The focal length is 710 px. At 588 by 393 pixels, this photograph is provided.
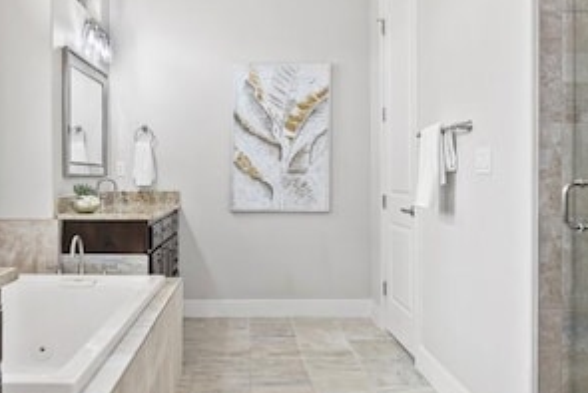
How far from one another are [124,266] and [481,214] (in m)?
1.89

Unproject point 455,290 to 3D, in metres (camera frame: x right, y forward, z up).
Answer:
(0.72, 3.23, -0.42)

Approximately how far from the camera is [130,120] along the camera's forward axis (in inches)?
202

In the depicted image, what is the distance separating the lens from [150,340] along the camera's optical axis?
264 centimetres

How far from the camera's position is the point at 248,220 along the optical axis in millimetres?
5229

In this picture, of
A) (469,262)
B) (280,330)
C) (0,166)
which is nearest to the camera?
(469,262)

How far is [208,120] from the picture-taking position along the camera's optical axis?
17.0 feet

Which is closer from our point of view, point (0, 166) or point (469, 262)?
point (469, 262)

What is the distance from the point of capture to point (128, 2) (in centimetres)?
510

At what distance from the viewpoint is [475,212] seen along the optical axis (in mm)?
2965

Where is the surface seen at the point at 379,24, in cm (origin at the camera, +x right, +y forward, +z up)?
(58, 488, 118)

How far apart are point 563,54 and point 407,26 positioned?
73.9 inches

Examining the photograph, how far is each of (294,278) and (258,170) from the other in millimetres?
841

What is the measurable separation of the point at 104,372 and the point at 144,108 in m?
3.33

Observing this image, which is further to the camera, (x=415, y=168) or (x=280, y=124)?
(x=280, y=124)

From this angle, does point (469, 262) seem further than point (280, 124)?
No

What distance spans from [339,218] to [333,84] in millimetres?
988

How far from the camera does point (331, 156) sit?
5261mm

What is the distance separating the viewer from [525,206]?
2.45 m

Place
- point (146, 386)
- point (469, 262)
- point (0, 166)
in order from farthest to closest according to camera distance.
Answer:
1. point (0, 166)
2. point (469, 262)
3. point (146, 386)

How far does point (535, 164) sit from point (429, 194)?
39.5 inches

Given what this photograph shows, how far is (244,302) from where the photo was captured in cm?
524

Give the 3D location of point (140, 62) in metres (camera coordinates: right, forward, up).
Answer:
(-1.13, 5.12, 0.98)
